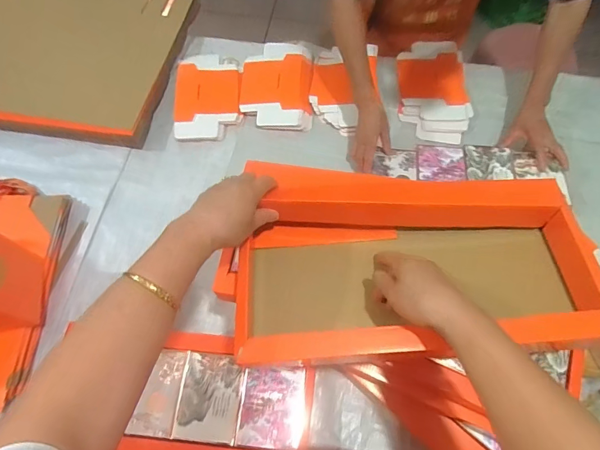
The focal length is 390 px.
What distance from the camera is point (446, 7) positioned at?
37.73 inches

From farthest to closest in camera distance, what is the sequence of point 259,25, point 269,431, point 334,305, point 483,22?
point 259,25
point 483,22
point 269,431
point 334,305

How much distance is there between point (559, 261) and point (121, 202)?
0.78 m

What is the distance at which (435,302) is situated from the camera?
37.6cm

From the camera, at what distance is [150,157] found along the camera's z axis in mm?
867

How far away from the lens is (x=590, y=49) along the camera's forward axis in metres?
1.82

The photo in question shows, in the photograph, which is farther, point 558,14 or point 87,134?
point 87,134

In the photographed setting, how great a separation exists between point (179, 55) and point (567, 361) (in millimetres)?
971

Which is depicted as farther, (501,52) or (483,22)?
(483,22)

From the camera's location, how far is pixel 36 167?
865mm

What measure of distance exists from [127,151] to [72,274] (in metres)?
0.29

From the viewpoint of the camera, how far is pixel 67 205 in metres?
0.79

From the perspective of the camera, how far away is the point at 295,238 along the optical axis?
54.8 cm

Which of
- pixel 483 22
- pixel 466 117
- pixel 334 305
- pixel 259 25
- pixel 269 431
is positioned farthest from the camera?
pixel 259 25

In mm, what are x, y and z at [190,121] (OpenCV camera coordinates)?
(-247, -233, 879)

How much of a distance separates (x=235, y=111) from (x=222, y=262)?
474mm

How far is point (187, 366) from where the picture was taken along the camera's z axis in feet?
2.09

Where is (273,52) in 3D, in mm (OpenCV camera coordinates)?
(-62, -412, 931)

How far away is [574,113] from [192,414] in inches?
39.52

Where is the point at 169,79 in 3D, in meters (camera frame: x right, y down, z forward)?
(-0.306, -0.341, 0.914)

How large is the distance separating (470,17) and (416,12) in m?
0.15

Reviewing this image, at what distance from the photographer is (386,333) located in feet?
1.38

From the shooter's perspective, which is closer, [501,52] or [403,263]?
[403,263]
